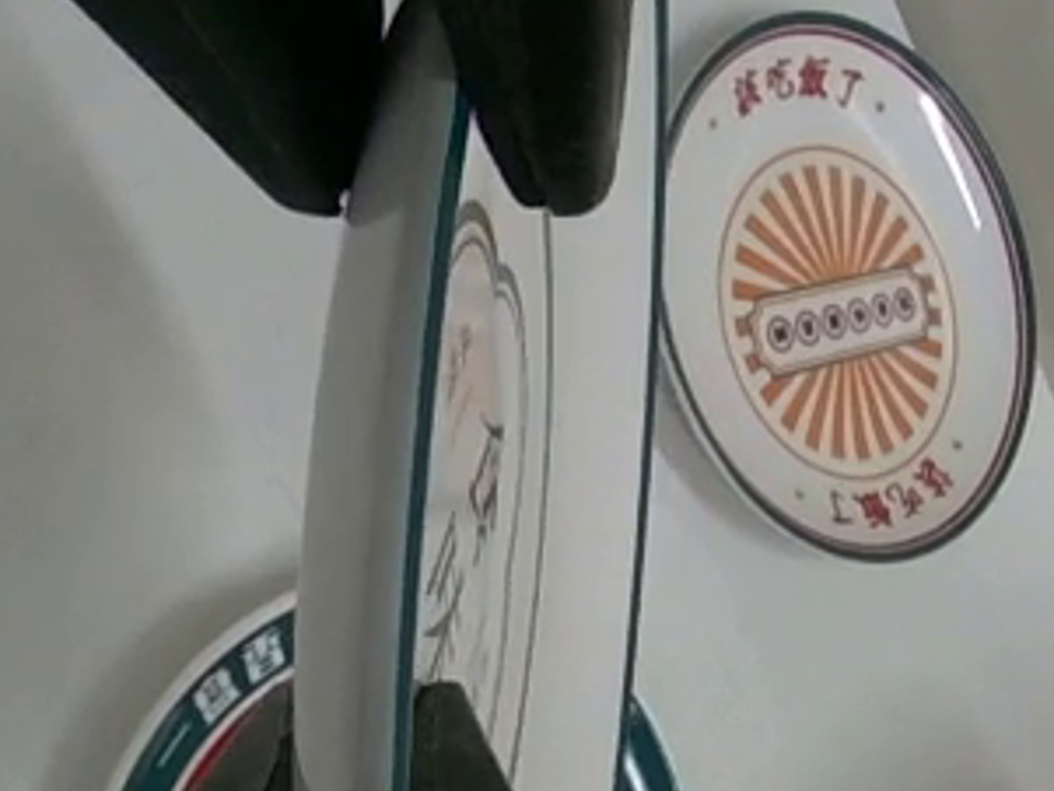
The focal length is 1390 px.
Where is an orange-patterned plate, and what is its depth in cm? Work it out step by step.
Pixel: (845, 260)
Edge pixels: (847, 19), (847, 554)
Size in the image = 554 - 19 = 535 px
True size ≈ 17.6 cm
Depth = focal length * true size / size in the image = 1390 * 17.6 / 535 = 45.7 cm
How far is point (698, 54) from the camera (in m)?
0.436
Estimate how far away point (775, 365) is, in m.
0.439
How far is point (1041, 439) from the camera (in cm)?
51.6
